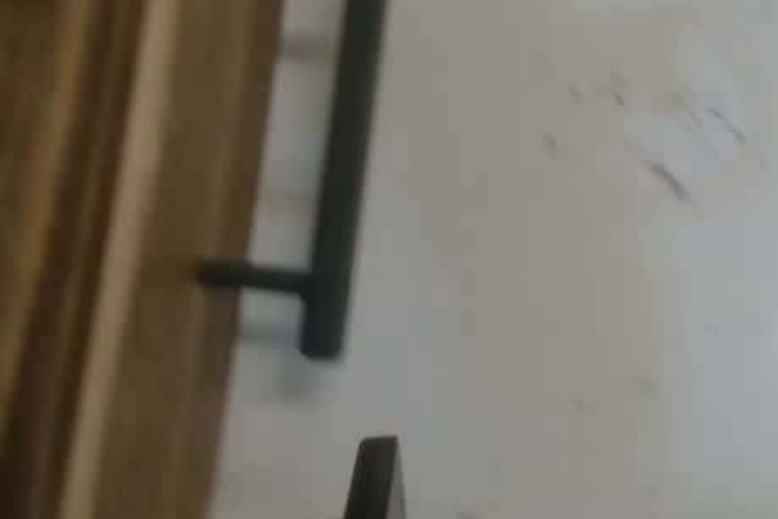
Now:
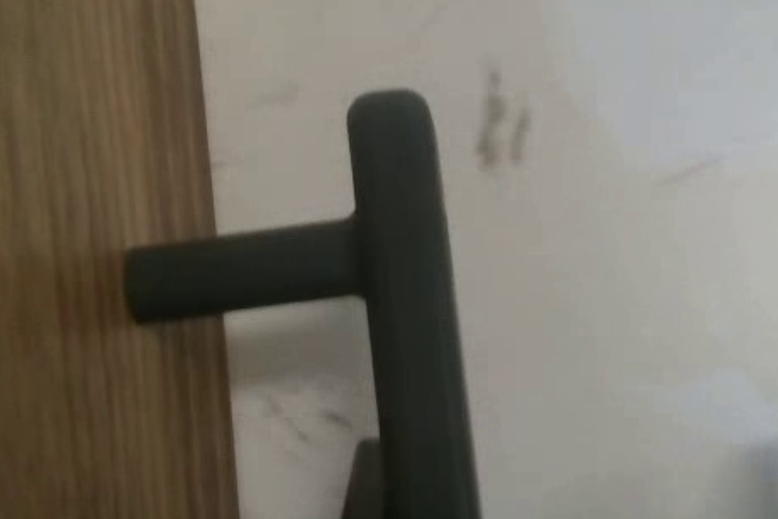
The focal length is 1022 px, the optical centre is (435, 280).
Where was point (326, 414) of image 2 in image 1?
[710, 107]
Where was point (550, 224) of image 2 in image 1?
out of view
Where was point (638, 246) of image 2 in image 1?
out of view
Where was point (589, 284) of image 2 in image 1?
out of view
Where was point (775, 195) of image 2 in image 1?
out of view
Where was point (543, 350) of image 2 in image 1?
out of view
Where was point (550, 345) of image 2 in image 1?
out of view
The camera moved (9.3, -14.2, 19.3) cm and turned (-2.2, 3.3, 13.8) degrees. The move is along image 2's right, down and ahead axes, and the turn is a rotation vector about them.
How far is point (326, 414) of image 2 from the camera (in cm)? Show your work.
In image 1: (710, 107)
Lens distortion: small
With the camera's turn undone = (710, 107) rotated by (2.2, -3.3, -13.8) degrees = (597, 16)
Disparity in y = 16 - 414 = -398 px
Pixels from centre = 16 - 280 = -264 px
Depth = (focal length * move down - pixels from centre * move ahead) / disparity = (1022 * (-14.2) - (-264) * 19.3) / (-398) = (-14512.4 - (-5095.2)) / (-398) = -9417.2 / (-398) = 23.7 cm
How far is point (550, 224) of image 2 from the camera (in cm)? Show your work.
In image 1: out of view, so can't triangulate
Depth ≈ 23.8 cm
